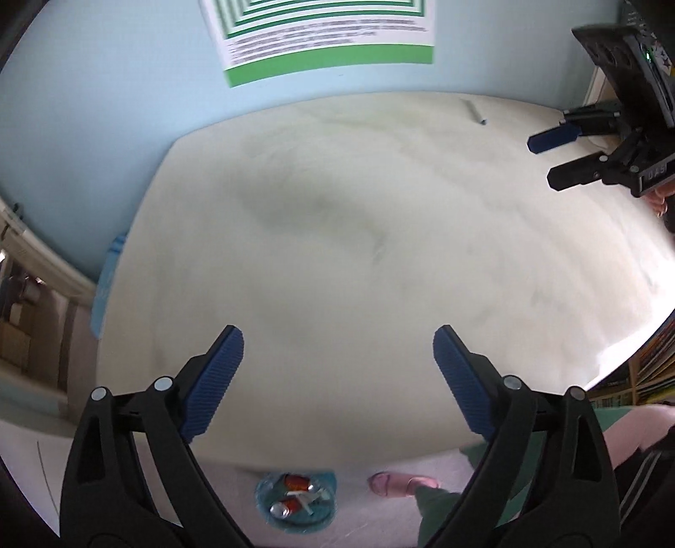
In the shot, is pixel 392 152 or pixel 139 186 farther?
pixel 139 186

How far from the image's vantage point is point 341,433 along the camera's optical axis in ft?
0.768

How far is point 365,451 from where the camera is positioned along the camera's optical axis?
0.729 feet

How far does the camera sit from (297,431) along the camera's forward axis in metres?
0.237

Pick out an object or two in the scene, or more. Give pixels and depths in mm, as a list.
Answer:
- small pen (475, 111): 496 mm
- pale table (337, 236): 349 mm

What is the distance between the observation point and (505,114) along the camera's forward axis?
1.618 feet

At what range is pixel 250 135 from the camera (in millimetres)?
497

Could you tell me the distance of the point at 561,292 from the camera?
0.931 feet

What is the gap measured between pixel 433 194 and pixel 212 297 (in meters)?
0.358

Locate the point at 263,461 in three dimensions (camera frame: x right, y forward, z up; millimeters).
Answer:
(-85, 220, -206)

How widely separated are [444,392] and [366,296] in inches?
5.66

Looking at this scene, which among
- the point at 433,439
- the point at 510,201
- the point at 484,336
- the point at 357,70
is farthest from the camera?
the point at 357,70

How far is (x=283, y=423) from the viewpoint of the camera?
242 mm

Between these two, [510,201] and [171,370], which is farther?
[510,201]

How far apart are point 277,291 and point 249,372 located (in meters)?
0.106

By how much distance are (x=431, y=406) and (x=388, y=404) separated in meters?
0.047

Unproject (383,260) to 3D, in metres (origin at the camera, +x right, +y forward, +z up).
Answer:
(0.053, 0.327, 0.015)

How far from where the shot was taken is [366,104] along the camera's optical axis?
0.509 meters
